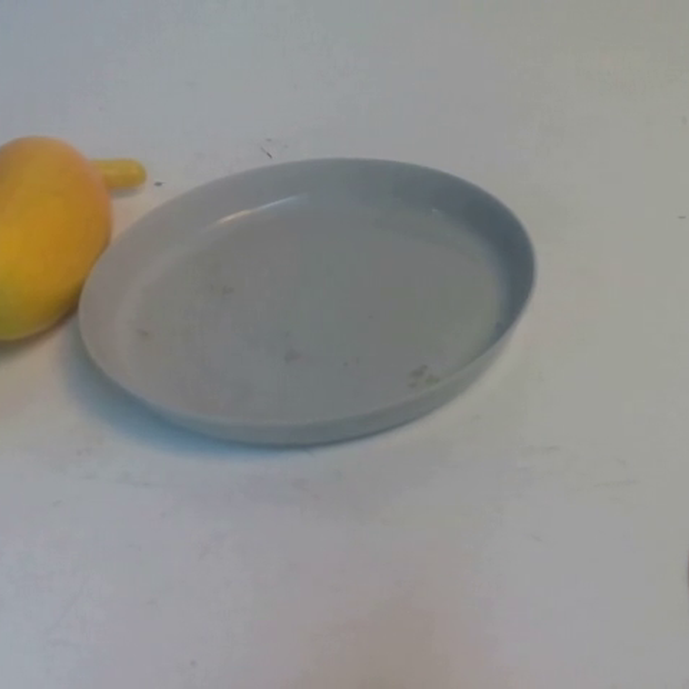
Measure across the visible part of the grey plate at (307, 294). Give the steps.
Physical size ≈ 18.1 cm
Opposite edges: (84, 345), (534, 261)
Size in pixels = √((534 - 84)² + (345 - 261)²) = 458 px
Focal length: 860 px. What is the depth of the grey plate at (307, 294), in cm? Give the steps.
Depth = focal length · physical size / size in pixels = 860 · 18.1 / 458 = 34.0 cm
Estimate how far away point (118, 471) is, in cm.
30.0
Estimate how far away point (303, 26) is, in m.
0.59
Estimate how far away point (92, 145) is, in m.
0.48
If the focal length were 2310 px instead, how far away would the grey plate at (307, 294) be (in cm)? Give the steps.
Depth = focal length · physical size / size in pixels = 2310 · 18.1 / 458 = 91.3 cm
